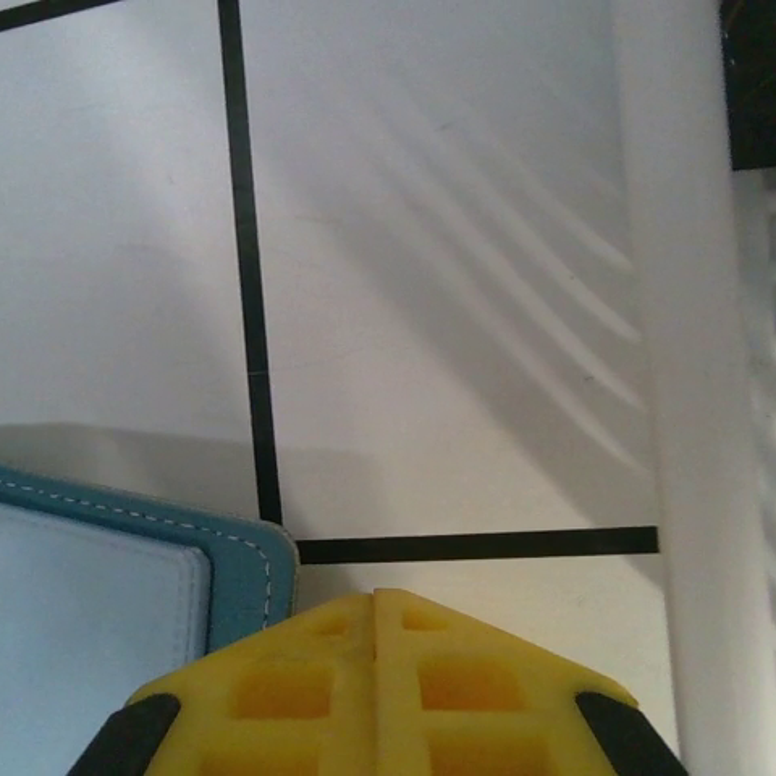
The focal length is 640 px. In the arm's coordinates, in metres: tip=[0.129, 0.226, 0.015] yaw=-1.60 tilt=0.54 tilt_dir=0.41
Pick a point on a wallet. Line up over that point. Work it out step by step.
Wallet: pixel (15, 598)
Where the gripper would land: (384, 613)
Error right in the image ≈ -0.057 m
Error up in the image ≈ 0.003 m
Image right, in the arm's axes = (cos(yaw), sin(yaw)) = (cos(-1.60), sin(-1.60)) = (-0.029, -1.000)
Image up, in the arm's axes = (-sin(yaw), cos(yaw)) = (1.000, -0.029)
Move = error right × image right + error up × image up = -0.057 × (-0.029, -1.000) + 0.003 × (1.000, -0.029) = (0.005, 0.057) m
Target = tip + move = (0.129, 0.226) + (0.005, 0.057) = (0.134, 0.283) m
Length of the move = √(0.005² + 0.057²) = 0.057 m
Lined up to begin with (within 0.02 m)? 0.057 ≥ 0.02, so no
